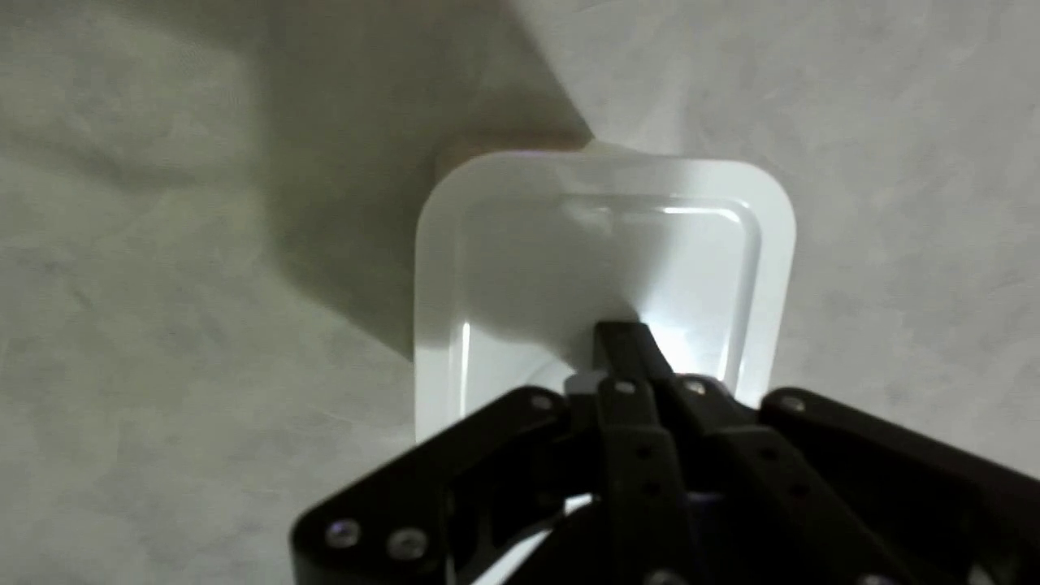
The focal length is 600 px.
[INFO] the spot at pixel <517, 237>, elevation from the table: 6 in
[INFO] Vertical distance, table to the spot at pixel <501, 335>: 6 in
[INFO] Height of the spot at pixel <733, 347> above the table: 6 in
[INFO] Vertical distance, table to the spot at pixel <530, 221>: 6 in
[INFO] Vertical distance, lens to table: 12 in
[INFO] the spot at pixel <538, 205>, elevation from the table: 6 in
